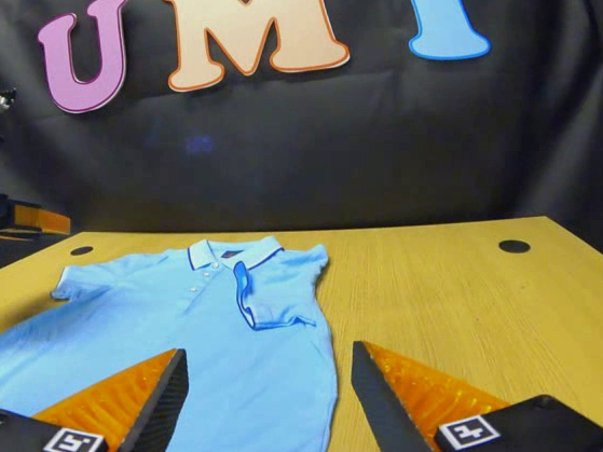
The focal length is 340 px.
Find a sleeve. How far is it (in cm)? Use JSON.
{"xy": [275, 289], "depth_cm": 43.4}
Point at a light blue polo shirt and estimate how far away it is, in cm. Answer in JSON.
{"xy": [217, 298], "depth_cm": 43.8}
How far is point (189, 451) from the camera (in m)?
0.20
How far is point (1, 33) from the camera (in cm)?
66.9
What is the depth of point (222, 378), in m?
0.29
